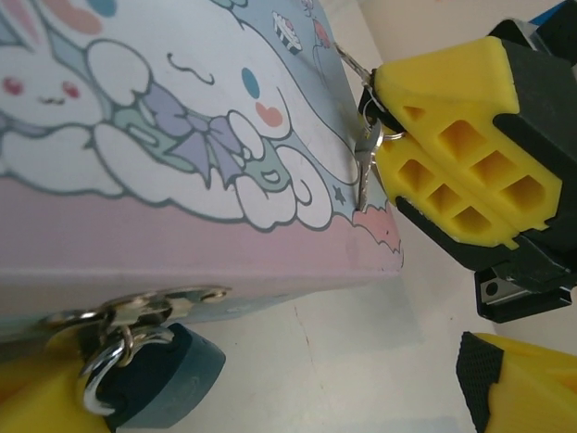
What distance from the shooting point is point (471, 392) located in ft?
0.29

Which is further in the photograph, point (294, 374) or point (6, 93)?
point (294, 374)

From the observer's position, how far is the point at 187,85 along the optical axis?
2.56 inches

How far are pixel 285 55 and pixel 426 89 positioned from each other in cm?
4.1

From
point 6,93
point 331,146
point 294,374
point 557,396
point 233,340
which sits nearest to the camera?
point 6,93

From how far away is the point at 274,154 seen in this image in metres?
0.08

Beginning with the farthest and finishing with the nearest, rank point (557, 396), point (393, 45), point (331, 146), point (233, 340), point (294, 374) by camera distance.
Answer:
point (393, 45)
point (294, 374)
point (233, 340)
point (331, 146)
point (557, 396)

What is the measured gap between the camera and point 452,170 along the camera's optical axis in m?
0.11

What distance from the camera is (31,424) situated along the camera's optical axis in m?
0.06

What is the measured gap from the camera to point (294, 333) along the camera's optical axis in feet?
0.59

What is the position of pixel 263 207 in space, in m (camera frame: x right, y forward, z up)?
(-0.005, 0.070, 0.002)

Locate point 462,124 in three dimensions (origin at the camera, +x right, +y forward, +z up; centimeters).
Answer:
(5.0, 10.3, 2.6)

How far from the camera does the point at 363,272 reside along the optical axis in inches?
3.74

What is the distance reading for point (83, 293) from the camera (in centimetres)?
4.8

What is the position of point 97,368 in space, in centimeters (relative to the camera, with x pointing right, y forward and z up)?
(-3.9, 7.3, -3.1)

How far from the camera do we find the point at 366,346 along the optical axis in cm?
23.1

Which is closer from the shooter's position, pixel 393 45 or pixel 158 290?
pixel 158 290

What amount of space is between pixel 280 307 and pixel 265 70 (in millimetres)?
120

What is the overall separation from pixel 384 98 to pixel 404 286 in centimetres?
24.2

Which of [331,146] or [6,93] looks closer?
[6,93]

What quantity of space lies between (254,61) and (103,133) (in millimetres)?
50

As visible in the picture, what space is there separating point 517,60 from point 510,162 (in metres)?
0.03

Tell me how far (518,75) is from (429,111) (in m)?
0.03
